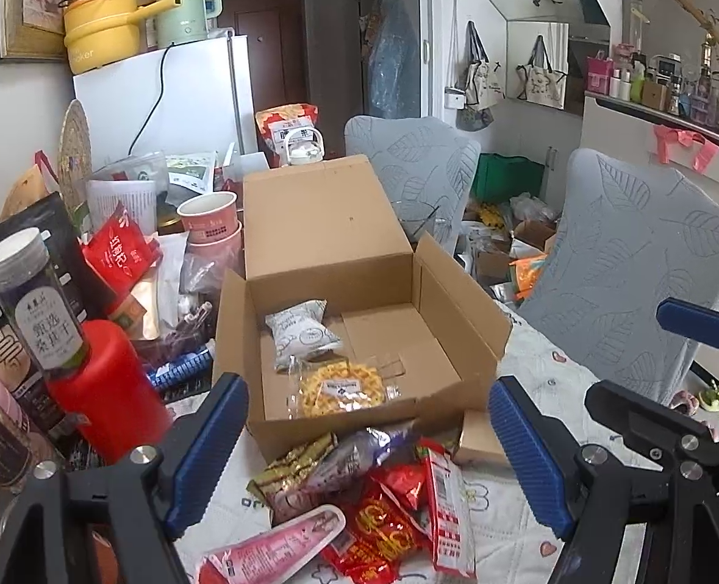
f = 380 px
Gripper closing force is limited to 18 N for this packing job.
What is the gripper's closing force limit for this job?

18 N

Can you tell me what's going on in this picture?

An open cardboard box holding two packets sits on a cluttered table, with more colourful snack packets in front of it and a gripper's dark jaws with blue pads at the edges of the view.

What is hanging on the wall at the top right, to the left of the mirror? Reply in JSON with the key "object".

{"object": "tote bag"}

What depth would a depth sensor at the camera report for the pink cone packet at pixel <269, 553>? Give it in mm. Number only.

247

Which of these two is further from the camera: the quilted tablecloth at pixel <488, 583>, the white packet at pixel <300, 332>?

white packet

